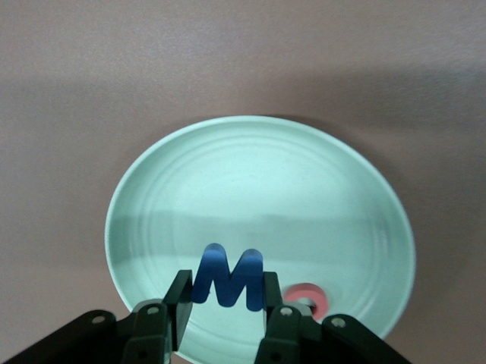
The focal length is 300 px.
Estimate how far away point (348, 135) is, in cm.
18.0
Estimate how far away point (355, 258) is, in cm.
20.1
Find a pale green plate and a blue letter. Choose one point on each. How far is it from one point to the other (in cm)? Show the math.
Pale green plate: at (259, 151), depth: about 18.5 cm
Blue letter: at (228, 276), depth: about 14.7 cm
Gap across the image: about 6.9 cm
Depth gap = 18.5 - 14.7 = 3.8 cm
Distance = sqrt(gap across the image^2 + depth gap^2) = sqrt(6.9^2 + 3.8^2) = 7.9 cm
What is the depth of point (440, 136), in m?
0.173
